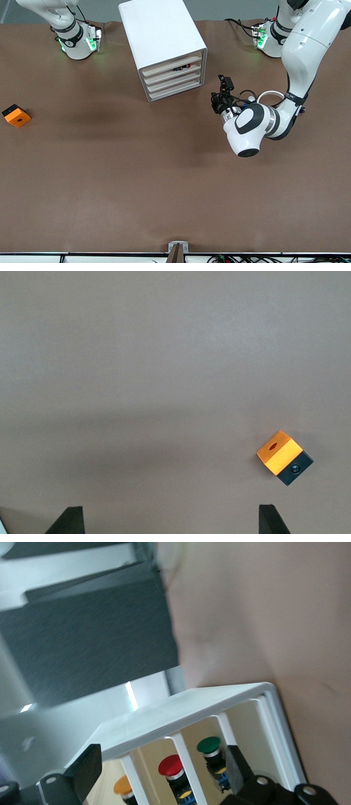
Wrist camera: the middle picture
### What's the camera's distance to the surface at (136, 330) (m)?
Roughly 0.609 m

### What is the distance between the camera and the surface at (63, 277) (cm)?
Roughly 60.3 cm

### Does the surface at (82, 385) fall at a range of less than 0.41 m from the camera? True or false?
False

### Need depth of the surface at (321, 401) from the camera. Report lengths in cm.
Roughly 60.6 cm

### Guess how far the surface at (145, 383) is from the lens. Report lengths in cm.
Roughly 62.3 cm

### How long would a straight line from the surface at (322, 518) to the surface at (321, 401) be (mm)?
Roughly 263 mm

